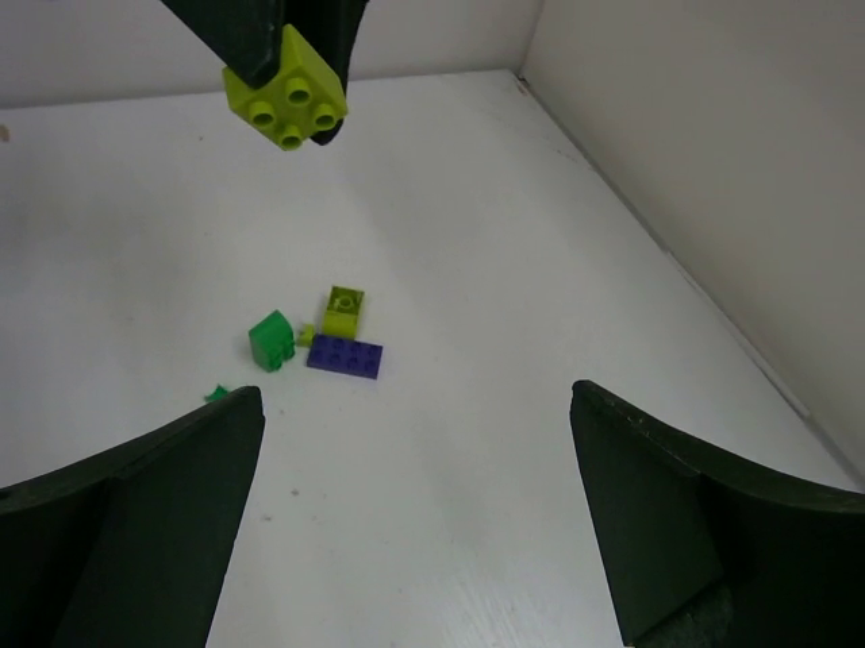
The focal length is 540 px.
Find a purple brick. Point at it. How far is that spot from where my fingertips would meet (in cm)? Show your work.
Where the fingertips would meet: at (416, 396), depth ≈ 14.9 cm
Purple brick: at (331, 354), depth ≈ 47.6 cm
Ahead = object depth - fingertip depth = 47.6 - 14.9 = 32.7 cm
Right of the fingertips ≈ -8.7 cm
Down from the fingertips ≈ 0.4 cm
Total distance = √(ahead² + right² + down²) = √(32.7² + (-8.7)² + 0.4²) = 33.8 cm
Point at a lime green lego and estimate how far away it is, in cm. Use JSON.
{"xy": [302, 104], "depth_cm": 18.7}
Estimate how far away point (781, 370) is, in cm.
56.9
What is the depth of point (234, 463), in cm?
12.8
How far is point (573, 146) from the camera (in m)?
0.744
